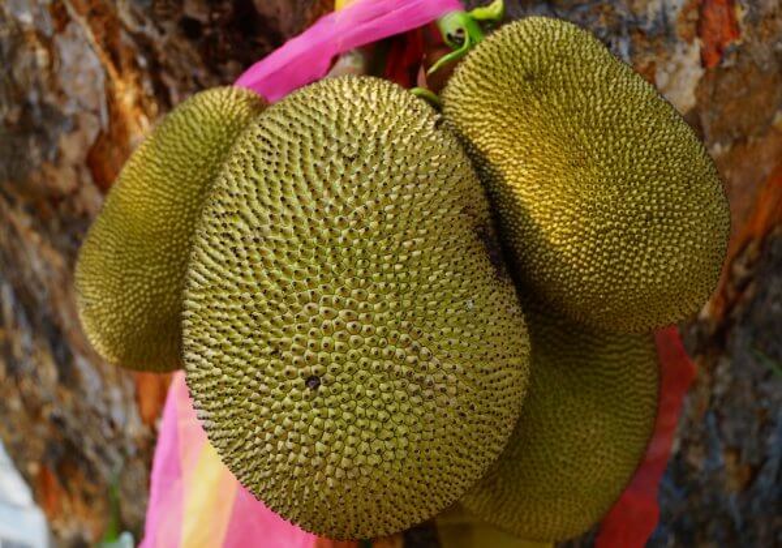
distance from camera to the jackfruit at (351, 312): 41.5 inches
the point at (510, 393) camera depth: 43.8 inches
depth reading for the point at (535, 149): 46.4 inches
viewer distance to the point at (467, 99): 48.2 inches
